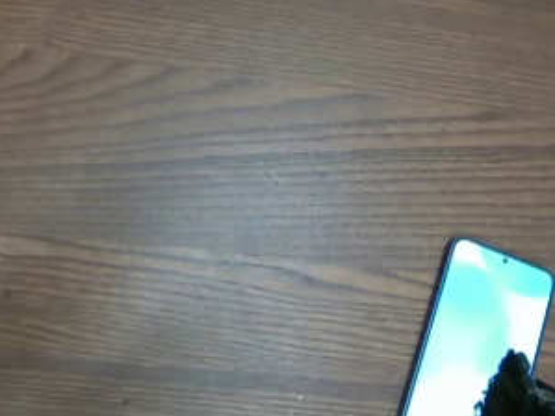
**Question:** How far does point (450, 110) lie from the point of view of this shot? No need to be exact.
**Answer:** approx. 44 centimeters

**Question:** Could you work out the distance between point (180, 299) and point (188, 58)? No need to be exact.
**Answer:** approx. 16 centimeters

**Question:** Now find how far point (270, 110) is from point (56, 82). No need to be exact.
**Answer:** approx. 14 centimeters

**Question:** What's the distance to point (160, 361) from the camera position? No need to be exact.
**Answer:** approx. 37 centimeters

